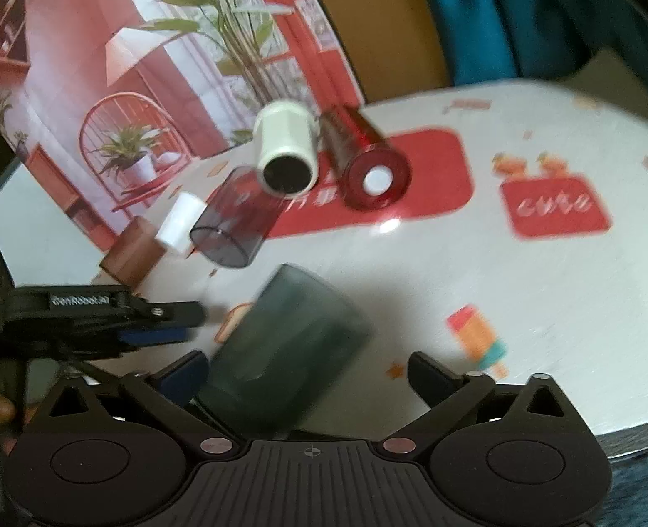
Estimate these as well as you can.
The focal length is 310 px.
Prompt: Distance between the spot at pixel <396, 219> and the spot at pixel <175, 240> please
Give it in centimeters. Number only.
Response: 25.0

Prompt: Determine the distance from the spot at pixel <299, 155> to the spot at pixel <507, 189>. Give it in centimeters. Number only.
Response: 20.6

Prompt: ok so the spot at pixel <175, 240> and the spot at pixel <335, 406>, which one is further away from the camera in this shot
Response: spot at pixel <175, 240>

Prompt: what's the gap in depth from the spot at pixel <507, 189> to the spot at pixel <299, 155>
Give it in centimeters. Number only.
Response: 7.7

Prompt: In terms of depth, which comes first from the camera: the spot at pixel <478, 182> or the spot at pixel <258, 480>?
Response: spot at pixel <258, 480>

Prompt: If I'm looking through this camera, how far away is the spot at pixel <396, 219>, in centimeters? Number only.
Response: 26.1

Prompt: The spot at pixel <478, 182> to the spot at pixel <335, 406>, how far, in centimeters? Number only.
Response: 22.4

